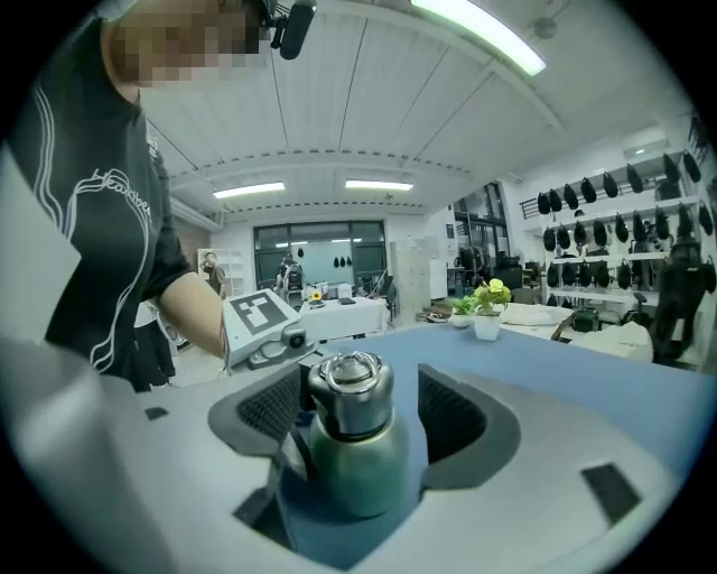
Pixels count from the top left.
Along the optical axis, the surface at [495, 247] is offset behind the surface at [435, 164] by 2.31m.
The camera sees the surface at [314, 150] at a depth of 2.01m.
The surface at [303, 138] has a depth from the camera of 1.74m.
